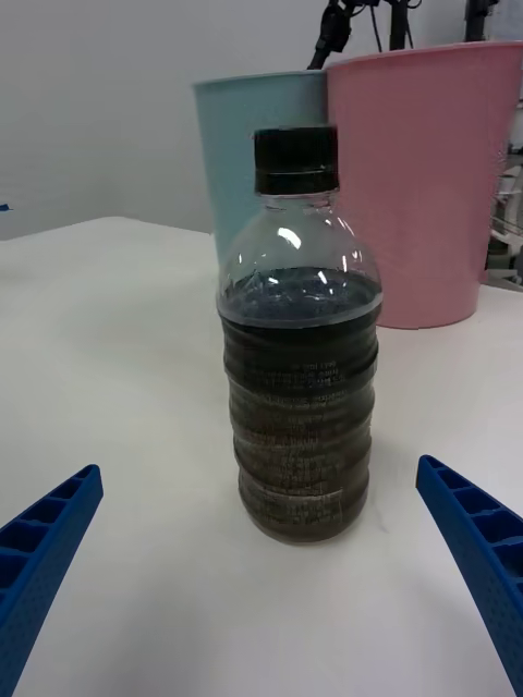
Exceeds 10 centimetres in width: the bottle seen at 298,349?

No

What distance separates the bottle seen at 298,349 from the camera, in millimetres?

Around 158 millimetres

